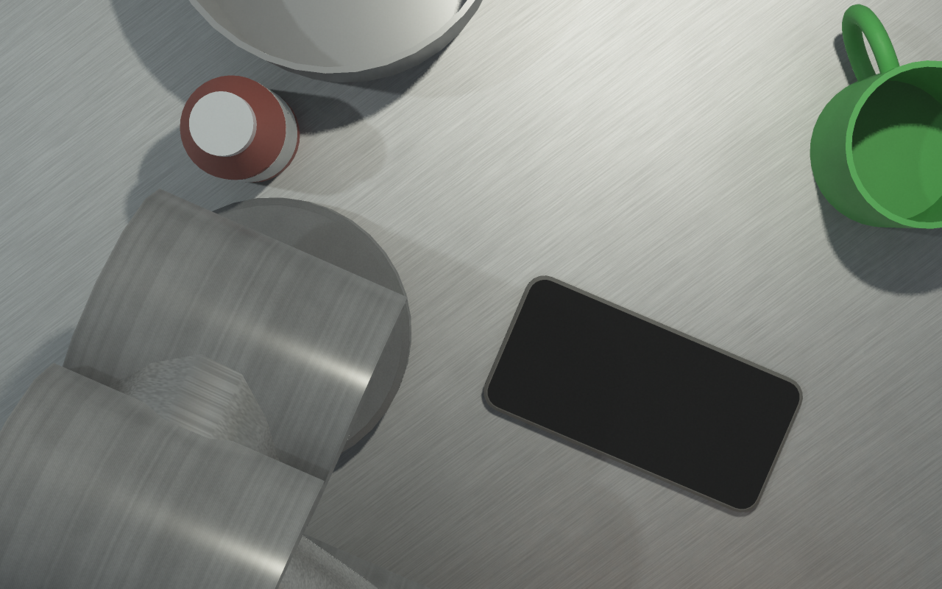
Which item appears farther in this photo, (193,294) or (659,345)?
(659,345)

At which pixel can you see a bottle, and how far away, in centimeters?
[239, 129], 84.6 centimeters

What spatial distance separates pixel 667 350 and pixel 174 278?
318mm

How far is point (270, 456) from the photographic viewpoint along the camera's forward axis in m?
0.736

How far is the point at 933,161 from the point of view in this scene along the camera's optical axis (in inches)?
37.85

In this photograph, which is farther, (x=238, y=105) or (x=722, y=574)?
(x=722, y=574)

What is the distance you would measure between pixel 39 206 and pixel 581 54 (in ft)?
0.982

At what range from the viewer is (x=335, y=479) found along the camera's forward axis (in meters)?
0.973

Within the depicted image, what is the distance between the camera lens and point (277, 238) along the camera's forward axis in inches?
36.72

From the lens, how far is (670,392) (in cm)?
96.3

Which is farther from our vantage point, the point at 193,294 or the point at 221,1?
the point at 221,1

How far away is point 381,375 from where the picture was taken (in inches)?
36.84

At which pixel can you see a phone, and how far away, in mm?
[642,394], 963 mm

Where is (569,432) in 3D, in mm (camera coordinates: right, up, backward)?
(53, -73, -964)

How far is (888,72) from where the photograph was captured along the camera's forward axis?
871 mm

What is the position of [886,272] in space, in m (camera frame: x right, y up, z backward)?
(0.221, 0.012, -0.968)

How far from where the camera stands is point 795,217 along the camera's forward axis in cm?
96.7

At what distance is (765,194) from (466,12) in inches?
7.89

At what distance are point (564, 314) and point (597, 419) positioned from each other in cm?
5.8
